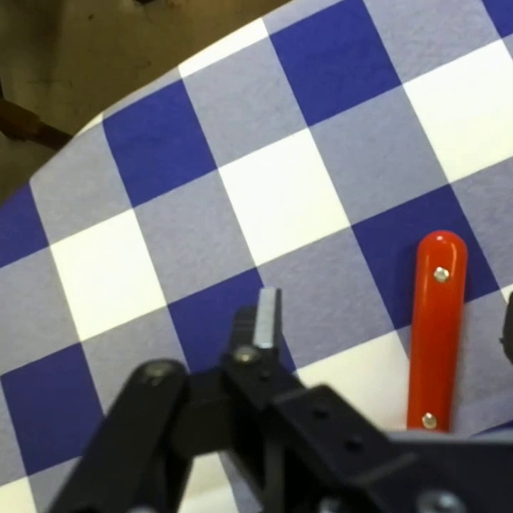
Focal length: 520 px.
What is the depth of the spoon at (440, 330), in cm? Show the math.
True span ≈ 1.7 cm
Edge pixels: (411, 328), (461, 332)
Apparent span = √((461 − 411)² + (332 − 328)²) = 50 px
Distance from the camera = focal length × true span ÷ apparent span = 520 × 1.7 ÷ 50 = 17.7 cm
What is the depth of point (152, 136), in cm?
22.4
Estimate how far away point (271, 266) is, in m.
0.21
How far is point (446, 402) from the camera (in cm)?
18.3
